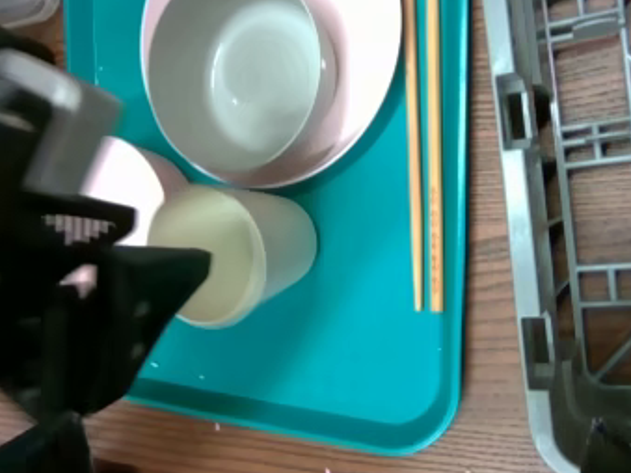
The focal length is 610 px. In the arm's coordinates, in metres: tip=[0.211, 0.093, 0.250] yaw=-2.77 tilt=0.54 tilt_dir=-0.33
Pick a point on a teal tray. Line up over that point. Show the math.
Teal tray: pixel (332, 369)
Spot straight below the gripper: (533, 251)
Offset right in the image ≈ -0.121 m
Offset up in the image ≈ -0.084 m
Image right, in the arm's axes = (cos(yaw), sin(yaw)) = (cos(-2.77), sin(-2.77)) = (-0.932, -0.363)
Image up, in the arm's axes = (-sin(yaw), cos(yaw)) = (0.363, -0.932)
Move = offset right * image right + offset up * image up = -0.121 * (-0.932, -0.363) + (-0.084) * (0.363, -0.932) = (0.082, 0.122) m
Goal = tip + move = (0.211, 0.093) + (0.082, 0.122) = (0.293, 0.215) m
Length of the move = sqrt(0.082^2 + 0.122^2) = 0.147 m
Lined up before the move (within 0.02 m)? 0.147 >= 0.02, so no
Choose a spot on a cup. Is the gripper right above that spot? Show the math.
Cup: pixel (246, 226)
Spot straight below the gripper: (533, 251)
Offset right in the image ≈ -0.132 m
Offset up in the image ≈ 0.014 m
Image right, in the arm's axes = (cos(yaw), sin(yaw)) = (cos(-2.77), sin(-2.77)) = (-0.932, -0.363)
Image up, in the arm's axes = (-sin(yaw), cos(yaw)) = (0.363, -0.932)
Move = offset right * image right + offset up * image up = -0.132 * (-0.932, -0.363) + 0.014 * (0.363, -0.932) = (0.128, 0.035) m
Goal = tip + move = (0.211, 0.093) + (0.128, 0.035) = (0.339, 0.128) m
Length of the move = sqrt(0.128^2 + 0.035^2) = 0.133 m
Lined up (within 0.02 m)? 0.133 >= 0.02, so no
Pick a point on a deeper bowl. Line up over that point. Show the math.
Deeper bowl: pixel (241, 69)
Spot straight below the gripper: (533, 251)
Offset right in the image ≈ -0.183 m
Offset up in the image ≈ 0.108 m
Image right, in the arm's axes = (cos(yaw), sin(yaw)) = (cos(-2.77), sin(-2.77)) = (-0.932, -0.363)
Image up, in the arm's axes = (-sin(yaw), cos(yaw)) = (0.363, -0.932)
Move = offset right * image right + offset up * image up = -0.183 * (-0.932, -0.363) + 0.108 * (0.363, -0.932) = (0.210, -0.034) m
Goal = tip + move = (0.211, 0.093) + (0.210, -0.034) = (0.421, 0.059) m
Length of the move = sqrt(0.210^2 + (-0.034)^2) = 0.213 m
Lined up before the move (within 0.02 m)? 0.213 >= 0.02, so no
